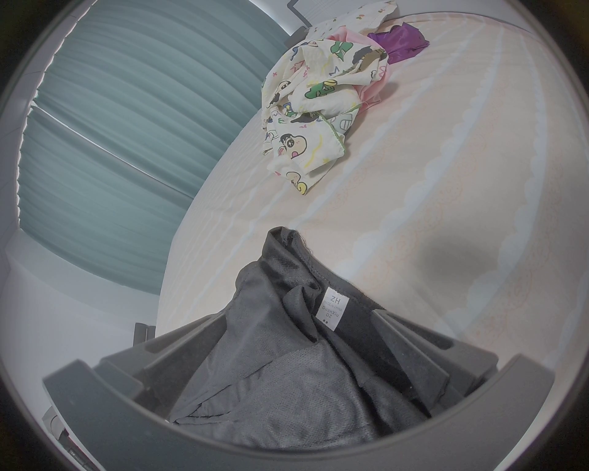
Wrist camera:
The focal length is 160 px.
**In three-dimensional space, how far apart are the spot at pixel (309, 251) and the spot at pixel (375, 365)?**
104 millimetres.

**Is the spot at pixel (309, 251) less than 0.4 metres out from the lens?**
Yes.

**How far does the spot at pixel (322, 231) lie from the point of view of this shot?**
148 millimetres.

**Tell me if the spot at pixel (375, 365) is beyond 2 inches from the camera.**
Yes.

